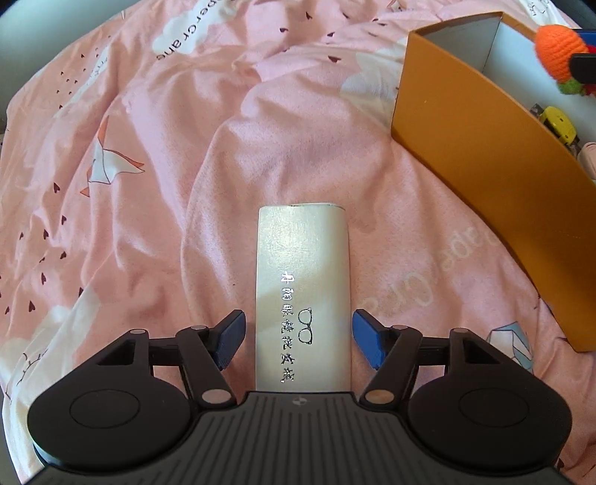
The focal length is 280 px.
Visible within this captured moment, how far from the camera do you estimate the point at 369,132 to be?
0.213 metres

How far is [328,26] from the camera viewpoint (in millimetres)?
305

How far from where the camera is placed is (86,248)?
0.221 metres

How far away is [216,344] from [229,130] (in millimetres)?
181

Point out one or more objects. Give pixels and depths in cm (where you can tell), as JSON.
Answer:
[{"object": "cream glasses case", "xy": [302, 261]}, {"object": "bed", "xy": [156, 157], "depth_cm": 22.8}, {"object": "white case", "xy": [302, 284], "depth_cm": 16.3}, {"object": "open orange box", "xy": [484, 157], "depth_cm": 15.8}]

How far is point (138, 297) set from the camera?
7.09 inches

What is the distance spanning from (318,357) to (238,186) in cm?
13.0

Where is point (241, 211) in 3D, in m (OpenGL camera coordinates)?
(-0.041, 0.027, -0.192)

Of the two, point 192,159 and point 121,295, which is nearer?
point 121,295

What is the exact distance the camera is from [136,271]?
194mm

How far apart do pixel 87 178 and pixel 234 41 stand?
0.911ft

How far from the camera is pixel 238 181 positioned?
0.653 ft

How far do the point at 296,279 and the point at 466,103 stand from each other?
16.3cm

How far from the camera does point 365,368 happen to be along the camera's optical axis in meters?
0.167

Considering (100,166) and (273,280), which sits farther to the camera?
(100,166)

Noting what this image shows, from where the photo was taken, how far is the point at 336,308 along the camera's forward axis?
0.533ft

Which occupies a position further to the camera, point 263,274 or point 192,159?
point 192,159

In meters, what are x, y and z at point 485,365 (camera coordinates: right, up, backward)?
(0.054, -0.033, -0.062)
